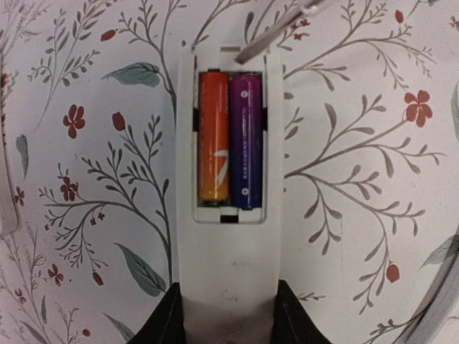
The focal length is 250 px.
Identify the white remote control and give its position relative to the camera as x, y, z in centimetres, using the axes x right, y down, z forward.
0.0, 3.5, 7.7
